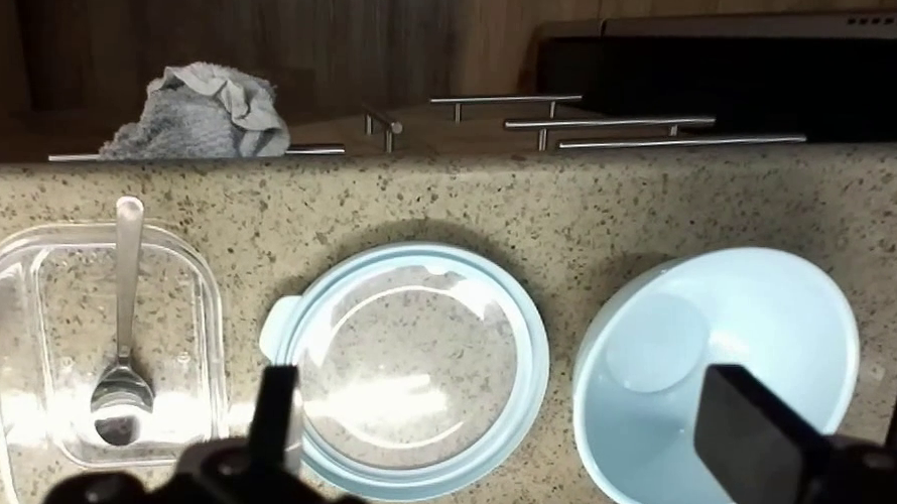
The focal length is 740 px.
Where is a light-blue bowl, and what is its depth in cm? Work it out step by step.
Location: (776, 301)
Edges: (588, 472), (831, 277)
Size in pixels = √((831 - 588)² + (472 - 277)²) = 312 px
Physical size ≈ 18.2 cm
Depth = focal length · physical size / size in pixels = 740 · 18.2 / 312 = 43.2 cm
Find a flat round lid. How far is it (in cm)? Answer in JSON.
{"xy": [539, 357], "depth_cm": 50.3}
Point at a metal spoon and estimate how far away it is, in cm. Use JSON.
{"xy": [126, 292], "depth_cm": 41.7}
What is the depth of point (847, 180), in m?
0.503
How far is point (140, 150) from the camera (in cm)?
49.4
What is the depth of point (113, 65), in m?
1.174
